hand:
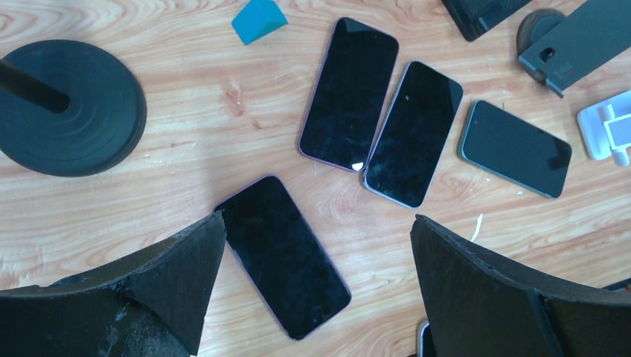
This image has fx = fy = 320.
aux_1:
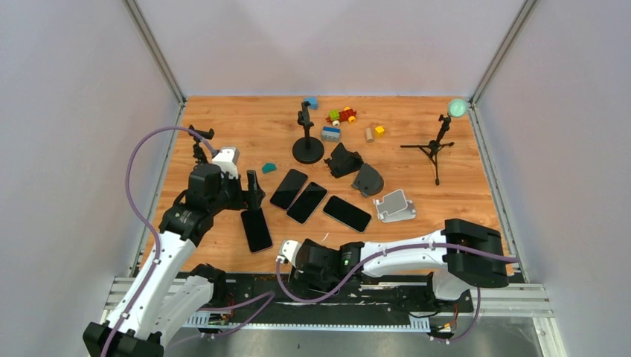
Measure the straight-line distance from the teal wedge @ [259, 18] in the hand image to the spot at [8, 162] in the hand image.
23.9 centimetres

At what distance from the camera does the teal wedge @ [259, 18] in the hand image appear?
29.0 centimetres

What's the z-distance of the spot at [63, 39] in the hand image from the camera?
25.8 centimetres

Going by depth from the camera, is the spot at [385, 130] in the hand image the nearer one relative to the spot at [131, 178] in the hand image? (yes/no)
No

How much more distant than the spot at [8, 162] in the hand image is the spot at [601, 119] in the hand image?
9.8 centimetres

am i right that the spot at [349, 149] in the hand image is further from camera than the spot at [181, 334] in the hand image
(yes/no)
Yes

